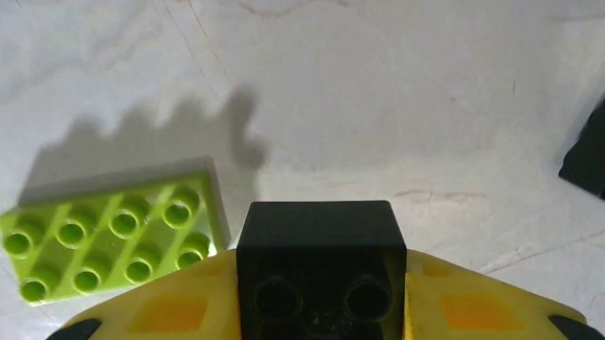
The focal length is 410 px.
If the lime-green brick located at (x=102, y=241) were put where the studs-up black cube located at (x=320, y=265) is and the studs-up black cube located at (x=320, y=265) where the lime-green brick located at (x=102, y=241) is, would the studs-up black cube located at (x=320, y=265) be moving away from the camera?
yes
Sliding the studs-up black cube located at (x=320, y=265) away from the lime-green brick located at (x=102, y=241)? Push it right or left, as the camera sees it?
right
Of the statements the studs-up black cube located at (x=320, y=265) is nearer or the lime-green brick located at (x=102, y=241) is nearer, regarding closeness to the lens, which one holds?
the studs-up black cube is nearer
